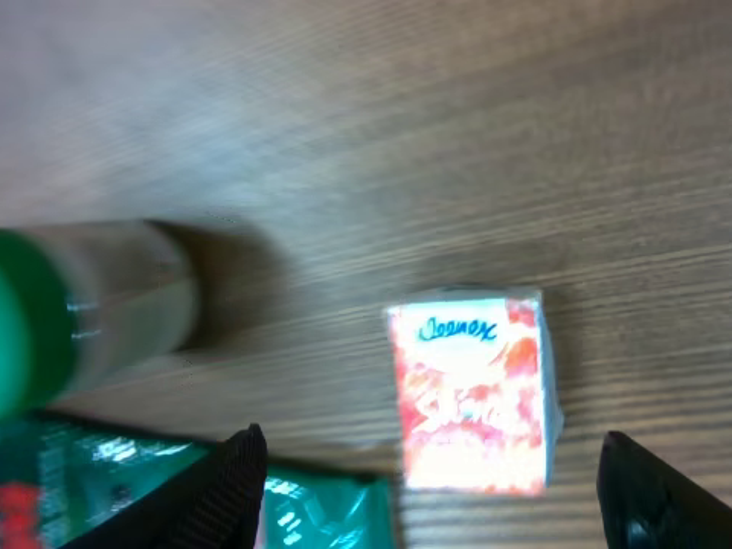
Taking leftward in the camera view as positive, is the sideways position of the lid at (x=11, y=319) minus that of the gripper positive or negative?
1. negative
2. positive
2
Measuring distance in pixels from the image's bottom edge, which of the pale green crinkled plastic packet at (x=51, y=465) or the lid is closer?
1. the pale green crinkled plastic packet
2. the lid
1
Of the pale green crinkled plastic packet at (x=51, y=465) and the lid, is the pale green crinkled plastic packet at (x=51, y=465) the one that isn't nearer the camera?
1. yes
2. no
1
Is `depth(the pale green crinkled plastic packet at (x=51, y=465)) - depth(the lid)` negative or positive?
1. negative
2. positive
2
Suppose the photo is turned upside down. Does the pale green crinkled plastic packet at (x=51, y=465) end up nearer the top than the lid?
1. yes
2. no
1
Turning the camera which way, right or left, would fail to move the lid toward the centre of the frame?
1. right
2. left
1
